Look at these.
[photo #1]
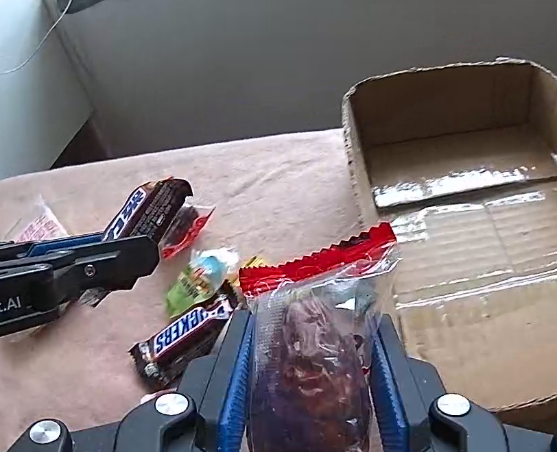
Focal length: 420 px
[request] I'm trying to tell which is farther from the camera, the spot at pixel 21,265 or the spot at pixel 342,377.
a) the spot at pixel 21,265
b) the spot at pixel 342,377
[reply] a
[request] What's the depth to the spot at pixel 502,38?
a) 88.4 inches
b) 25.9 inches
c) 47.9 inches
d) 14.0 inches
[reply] b
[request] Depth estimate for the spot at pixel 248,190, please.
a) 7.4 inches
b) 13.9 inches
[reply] b
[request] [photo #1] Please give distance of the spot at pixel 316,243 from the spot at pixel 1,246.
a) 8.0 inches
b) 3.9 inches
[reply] a
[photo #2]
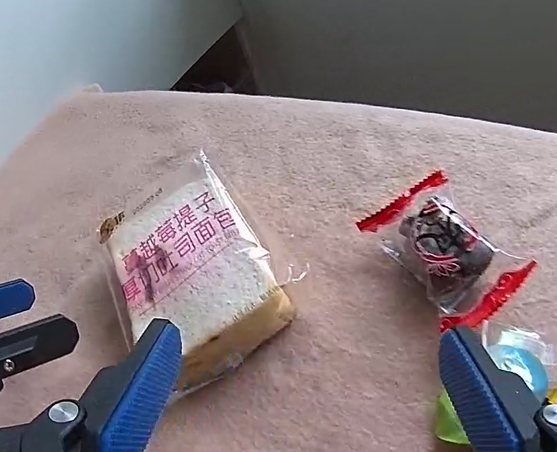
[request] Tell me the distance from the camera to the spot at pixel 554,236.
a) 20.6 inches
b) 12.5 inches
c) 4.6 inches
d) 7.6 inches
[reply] d
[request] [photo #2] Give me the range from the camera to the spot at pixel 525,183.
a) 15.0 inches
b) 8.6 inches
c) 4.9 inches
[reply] b
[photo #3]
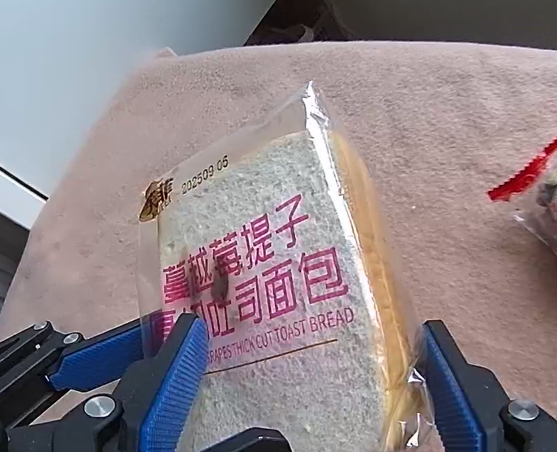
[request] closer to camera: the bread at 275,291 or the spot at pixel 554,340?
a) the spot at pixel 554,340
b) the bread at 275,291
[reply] b
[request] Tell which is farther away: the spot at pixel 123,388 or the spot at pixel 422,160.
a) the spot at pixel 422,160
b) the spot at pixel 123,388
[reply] a
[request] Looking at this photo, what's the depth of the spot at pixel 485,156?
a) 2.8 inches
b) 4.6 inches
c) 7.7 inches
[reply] c
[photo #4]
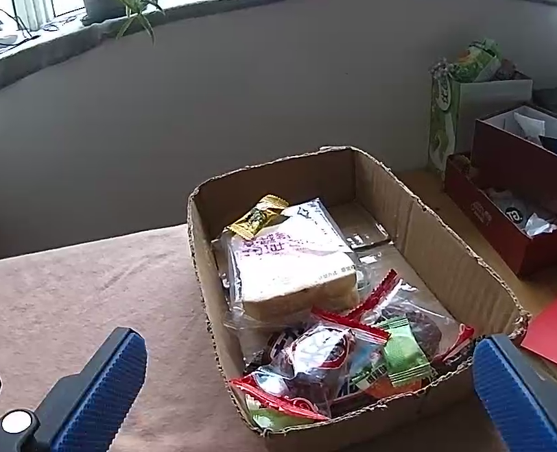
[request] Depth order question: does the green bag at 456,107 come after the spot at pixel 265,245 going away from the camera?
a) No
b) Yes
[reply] b
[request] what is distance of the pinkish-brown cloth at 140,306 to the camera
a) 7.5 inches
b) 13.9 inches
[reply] b
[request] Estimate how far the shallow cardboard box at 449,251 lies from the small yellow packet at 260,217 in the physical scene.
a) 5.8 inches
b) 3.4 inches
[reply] a
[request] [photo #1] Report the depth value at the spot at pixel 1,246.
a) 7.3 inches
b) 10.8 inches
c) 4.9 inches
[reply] a
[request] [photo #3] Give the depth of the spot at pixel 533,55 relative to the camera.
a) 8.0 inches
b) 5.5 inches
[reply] a
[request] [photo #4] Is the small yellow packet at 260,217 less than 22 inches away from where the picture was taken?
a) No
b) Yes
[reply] b
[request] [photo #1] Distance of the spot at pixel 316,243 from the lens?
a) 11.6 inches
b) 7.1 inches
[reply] a
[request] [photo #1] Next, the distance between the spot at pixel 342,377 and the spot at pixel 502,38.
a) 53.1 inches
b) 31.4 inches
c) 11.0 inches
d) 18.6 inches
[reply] b
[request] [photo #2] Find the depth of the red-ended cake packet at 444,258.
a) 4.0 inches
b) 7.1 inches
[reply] b
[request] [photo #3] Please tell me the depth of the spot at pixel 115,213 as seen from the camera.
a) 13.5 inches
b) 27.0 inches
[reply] a
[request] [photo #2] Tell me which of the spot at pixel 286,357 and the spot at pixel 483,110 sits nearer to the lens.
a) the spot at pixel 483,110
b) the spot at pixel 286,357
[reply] b
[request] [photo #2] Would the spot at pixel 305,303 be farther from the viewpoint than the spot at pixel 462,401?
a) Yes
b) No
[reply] a
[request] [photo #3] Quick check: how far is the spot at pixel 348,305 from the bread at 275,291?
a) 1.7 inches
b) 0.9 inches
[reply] b
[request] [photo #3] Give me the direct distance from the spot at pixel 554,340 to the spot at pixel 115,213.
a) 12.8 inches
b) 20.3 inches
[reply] a
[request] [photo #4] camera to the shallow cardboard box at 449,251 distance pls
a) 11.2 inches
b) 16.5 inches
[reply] a
